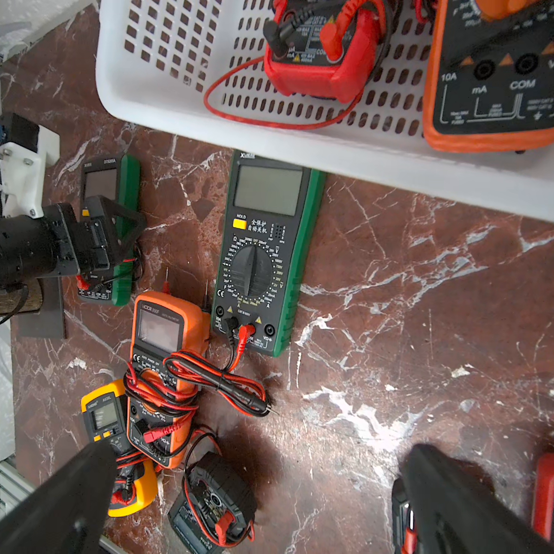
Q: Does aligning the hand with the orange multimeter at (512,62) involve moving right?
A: yep
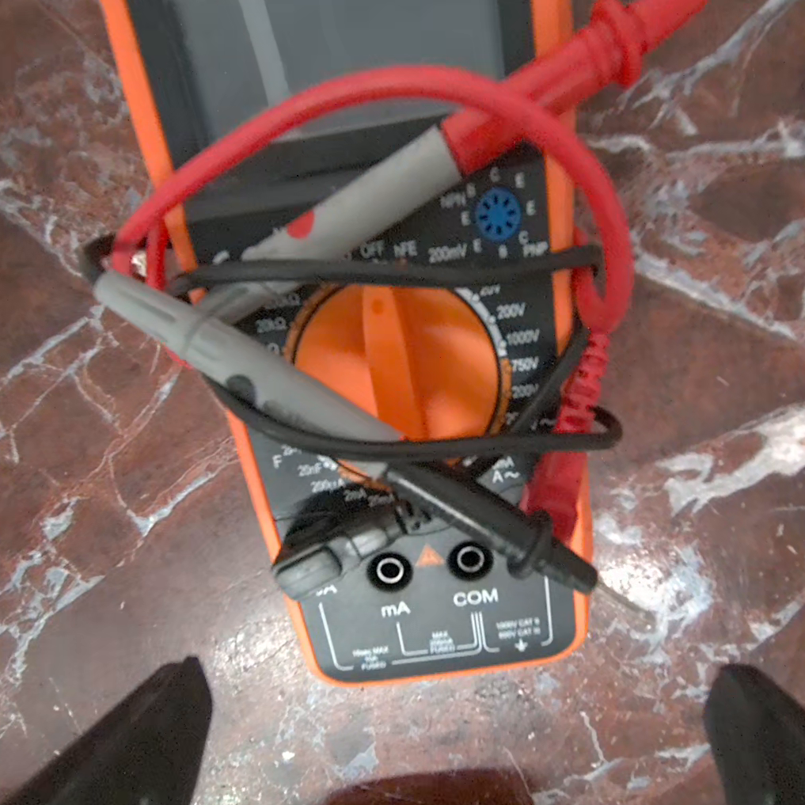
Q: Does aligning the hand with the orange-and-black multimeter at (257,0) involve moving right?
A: nope
